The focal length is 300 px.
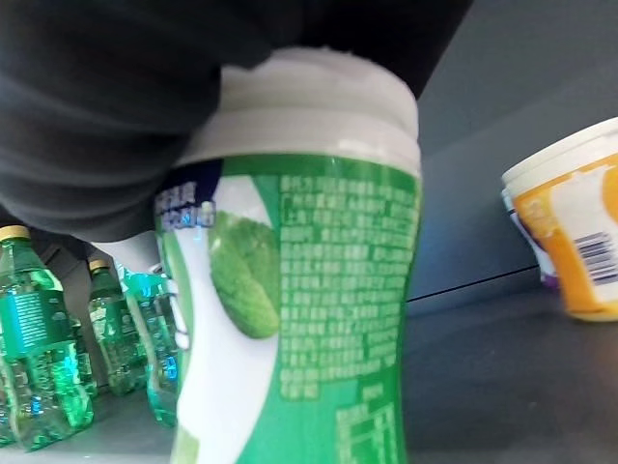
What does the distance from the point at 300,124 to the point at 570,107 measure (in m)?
0.320

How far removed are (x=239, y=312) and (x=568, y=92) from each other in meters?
0.343

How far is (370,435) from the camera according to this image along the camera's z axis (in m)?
0.060

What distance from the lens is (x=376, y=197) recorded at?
0.193ft

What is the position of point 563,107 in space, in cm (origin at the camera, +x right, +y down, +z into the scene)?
(22.8, -11.8, 25.7)

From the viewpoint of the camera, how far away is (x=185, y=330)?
0.200 feet

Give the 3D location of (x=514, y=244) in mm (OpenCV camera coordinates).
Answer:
(208, -3, 291)

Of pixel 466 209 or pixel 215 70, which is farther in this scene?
pixel 466 209

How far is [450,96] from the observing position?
315 mm

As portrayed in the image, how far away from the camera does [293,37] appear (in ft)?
0.161

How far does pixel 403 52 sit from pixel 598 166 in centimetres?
16.8

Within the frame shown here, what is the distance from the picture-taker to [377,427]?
61mm

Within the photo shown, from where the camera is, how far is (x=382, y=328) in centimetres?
6.3

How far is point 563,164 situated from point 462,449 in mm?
168

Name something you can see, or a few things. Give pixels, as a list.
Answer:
- orange-and-white tub (570, 227)

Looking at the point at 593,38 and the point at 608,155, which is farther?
the point at 593,38

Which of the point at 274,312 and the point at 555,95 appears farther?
the point at 555,95

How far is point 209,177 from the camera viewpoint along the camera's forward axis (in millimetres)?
56
